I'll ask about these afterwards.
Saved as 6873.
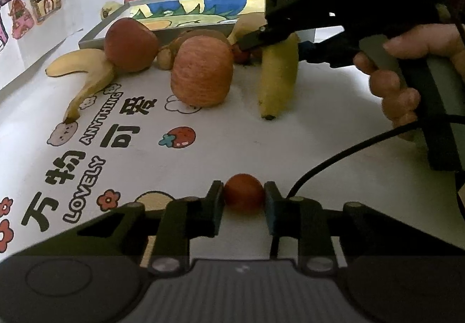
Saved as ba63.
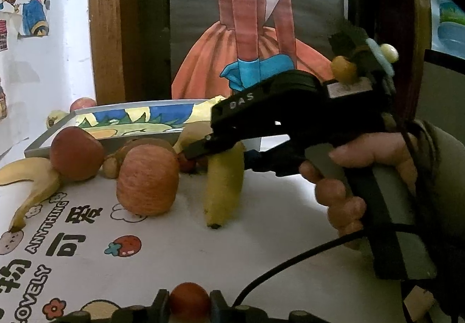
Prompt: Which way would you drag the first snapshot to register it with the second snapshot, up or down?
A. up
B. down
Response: B

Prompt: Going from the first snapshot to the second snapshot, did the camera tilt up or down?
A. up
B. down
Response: A

